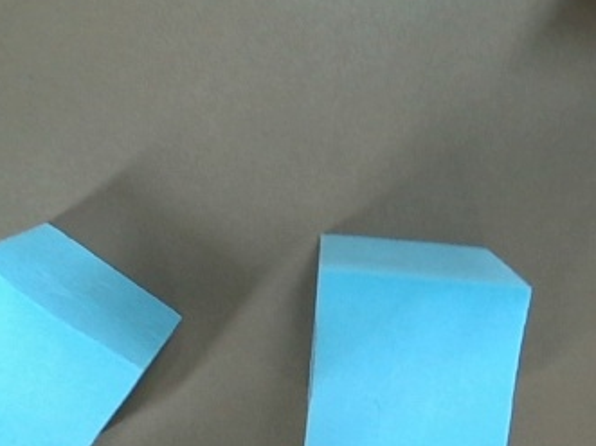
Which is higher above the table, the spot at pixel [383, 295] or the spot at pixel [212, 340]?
the spot at pixel [383, 295]
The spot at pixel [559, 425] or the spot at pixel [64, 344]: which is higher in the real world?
the spot at pixel [64, 344]
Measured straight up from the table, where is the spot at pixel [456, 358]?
5.8 centimetres
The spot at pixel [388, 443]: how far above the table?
5.8 centimetres
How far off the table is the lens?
24.5 centimetres
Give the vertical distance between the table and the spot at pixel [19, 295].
5.8 centimetres
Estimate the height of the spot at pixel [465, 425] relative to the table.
5.8 centimetres
